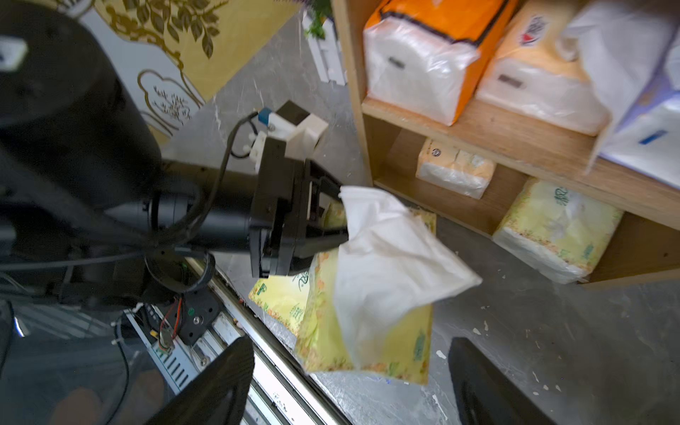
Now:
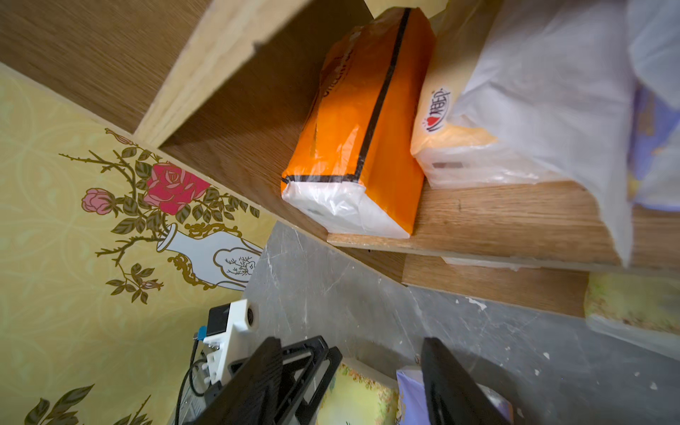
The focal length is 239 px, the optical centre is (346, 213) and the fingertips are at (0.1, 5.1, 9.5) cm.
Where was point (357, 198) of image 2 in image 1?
[462, 64]
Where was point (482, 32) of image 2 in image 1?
out of view
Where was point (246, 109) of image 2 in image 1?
out of view
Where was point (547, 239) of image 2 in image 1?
[541, 157]
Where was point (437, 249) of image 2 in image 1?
[467, 142]
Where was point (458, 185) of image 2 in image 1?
[497, 103]
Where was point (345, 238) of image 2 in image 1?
[384, 107]
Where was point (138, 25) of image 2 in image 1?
out of view
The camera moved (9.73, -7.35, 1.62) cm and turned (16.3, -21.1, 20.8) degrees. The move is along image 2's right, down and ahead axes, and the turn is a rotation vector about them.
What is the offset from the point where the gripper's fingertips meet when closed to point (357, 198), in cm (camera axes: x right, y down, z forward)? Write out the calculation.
In image 1: (462, 64)
Lens distortion: small
Without the rotation = (462, 64) rotated by (-16.3, 21.1, -20.8) degrees = (505, 77)
Parallax in x = 505 − 357 = 148 px
Pixels from centre = 505 − 346 = 159 px
Depth = (focal length × move right − pixels from centre × move ahead) ÷ parallax = (239 × 9.73 − 159 × 1.62) ÷ 148 = (2325.47 − 257.58) ÷ 148 = 2067.89 ÷ 148 = 14.0 cm
Right of the camera = (x − centre x) × depth ÷ focal length = (357 − 346) × 14.0 ÷ 239 = 0.6 cm
Down from the camera = (y − centre y) × depth ÷ focal length = (198 − 213) × 14.0 ÷ 239 = -0.9 cm
From the fingertips = (right, down, depth) − fingertips = (0.6, -0.9, 14.0) − (0.1, 5.1, 9.5) = (0.5, -6.0, 4.5) cm
Would closing now pinch that exact spot? no
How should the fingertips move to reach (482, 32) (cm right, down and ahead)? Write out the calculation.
In image 1: out of view, so can't triangulate
Depth ≈ 14.3 cm
Right of the camera ≈ 8.1 cm
Down from the camera ≈ -10.2 cm
From the fingertips = (right, down, depth) − fingertips = (8.1, -10.2, 14.3) − (0.1, 5.1, 9.5) = (8.0, -15.3, 4.8) cm
Would closing now pinch that exact spot? no
